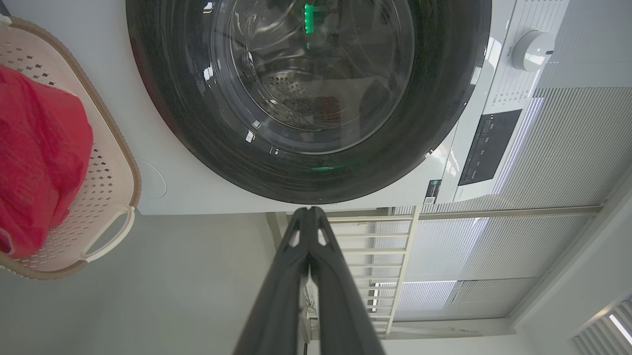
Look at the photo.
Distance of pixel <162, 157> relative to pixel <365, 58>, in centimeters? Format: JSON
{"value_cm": 41.2}
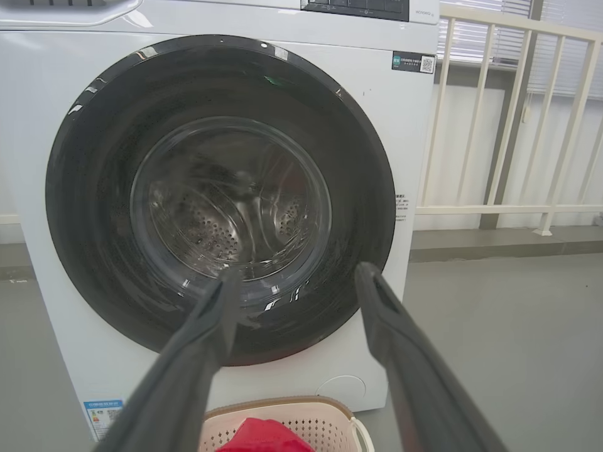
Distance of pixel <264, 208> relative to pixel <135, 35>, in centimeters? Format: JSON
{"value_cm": 28.3}
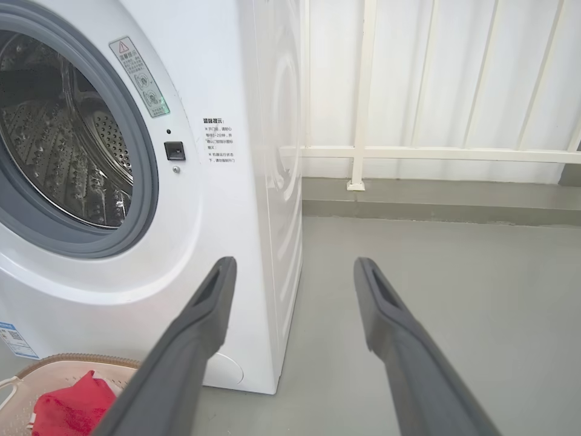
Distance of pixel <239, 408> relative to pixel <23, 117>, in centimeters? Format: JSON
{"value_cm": 70.0}
